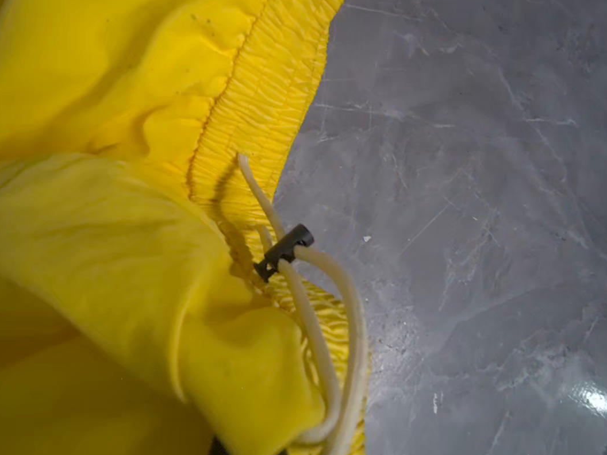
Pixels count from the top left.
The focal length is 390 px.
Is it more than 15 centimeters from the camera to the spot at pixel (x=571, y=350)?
yes
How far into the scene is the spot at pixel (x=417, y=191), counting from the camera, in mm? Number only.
317
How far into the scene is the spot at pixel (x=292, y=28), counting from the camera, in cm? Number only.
18.9
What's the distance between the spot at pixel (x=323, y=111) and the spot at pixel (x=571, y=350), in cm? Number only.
26.5
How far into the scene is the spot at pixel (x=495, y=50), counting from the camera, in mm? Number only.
379
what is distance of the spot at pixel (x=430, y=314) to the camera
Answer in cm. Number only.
30.2
